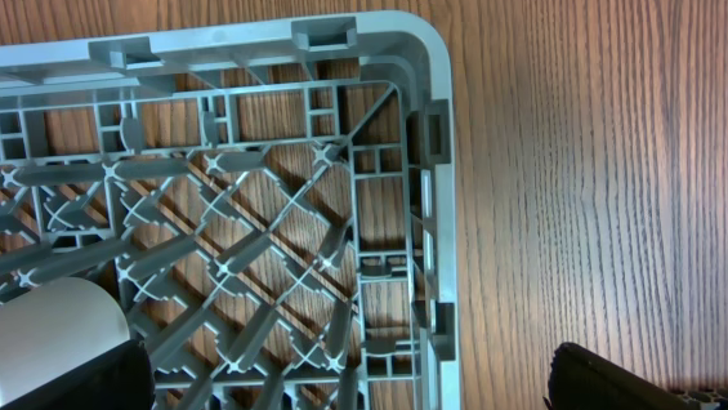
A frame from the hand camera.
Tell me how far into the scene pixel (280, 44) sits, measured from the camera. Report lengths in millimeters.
201 mm
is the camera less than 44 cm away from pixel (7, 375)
yep
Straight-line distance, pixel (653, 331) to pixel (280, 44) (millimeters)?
322 mm
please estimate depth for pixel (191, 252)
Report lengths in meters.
0.299 m
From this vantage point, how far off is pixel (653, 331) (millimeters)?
308 mm
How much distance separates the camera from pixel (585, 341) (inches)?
12.2 in
